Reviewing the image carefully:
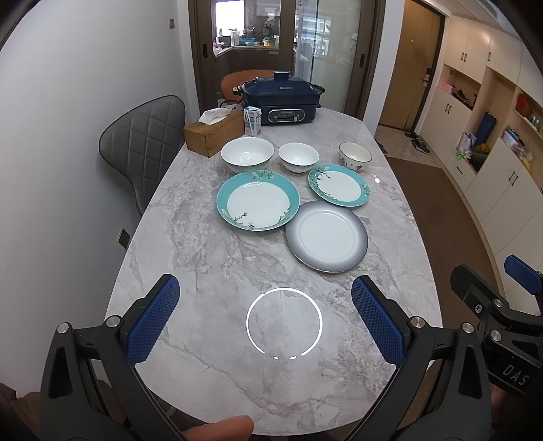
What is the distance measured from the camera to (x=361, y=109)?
1.684 m

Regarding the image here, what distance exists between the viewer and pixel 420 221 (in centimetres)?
148.2

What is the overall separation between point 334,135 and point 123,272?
0.876 metres

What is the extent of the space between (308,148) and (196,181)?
357 mm

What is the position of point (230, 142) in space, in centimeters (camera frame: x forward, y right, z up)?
(63.1, -10.7, 23.7)

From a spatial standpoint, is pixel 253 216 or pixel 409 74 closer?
pixel 253 216

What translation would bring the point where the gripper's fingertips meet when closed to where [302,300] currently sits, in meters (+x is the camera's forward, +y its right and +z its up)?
(0.259, 0.076, -0.130)

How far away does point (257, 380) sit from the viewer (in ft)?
0.952

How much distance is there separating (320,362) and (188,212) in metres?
0.467

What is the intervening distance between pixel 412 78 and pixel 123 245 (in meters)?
3.756

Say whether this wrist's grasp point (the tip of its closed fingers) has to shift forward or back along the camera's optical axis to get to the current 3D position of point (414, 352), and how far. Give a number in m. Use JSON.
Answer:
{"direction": "back", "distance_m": 0.082}

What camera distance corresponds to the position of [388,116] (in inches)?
99.19

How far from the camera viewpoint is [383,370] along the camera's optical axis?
0.283 m

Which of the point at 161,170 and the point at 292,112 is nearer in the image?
the point at 292,112

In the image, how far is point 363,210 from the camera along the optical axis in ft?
1.775

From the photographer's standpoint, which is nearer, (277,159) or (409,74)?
(277,159)

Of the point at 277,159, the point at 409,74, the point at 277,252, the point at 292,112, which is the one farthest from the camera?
the point at 409,74

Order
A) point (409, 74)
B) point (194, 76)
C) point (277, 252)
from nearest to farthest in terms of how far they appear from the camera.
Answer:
1. point (277, 252)
2. point (194, 76)
3. point (409, 74)

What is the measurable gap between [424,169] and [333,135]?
2.058m

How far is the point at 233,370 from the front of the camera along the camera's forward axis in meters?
0.301

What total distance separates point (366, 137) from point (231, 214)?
70.2 cm

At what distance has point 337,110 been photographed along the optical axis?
188.6cm

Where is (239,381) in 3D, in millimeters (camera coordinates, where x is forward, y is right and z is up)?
(287, -46, -293)

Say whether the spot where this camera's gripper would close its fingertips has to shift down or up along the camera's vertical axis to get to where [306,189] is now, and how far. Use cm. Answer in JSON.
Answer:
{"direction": "up", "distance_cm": 11.3}

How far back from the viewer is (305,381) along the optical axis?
288 millimetres

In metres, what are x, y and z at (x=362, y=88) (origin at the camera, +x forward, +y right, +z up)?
(1.549, 0.925, 1.225)

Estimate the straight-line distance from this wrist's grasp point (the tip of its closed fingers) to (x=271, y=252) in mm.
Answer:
331
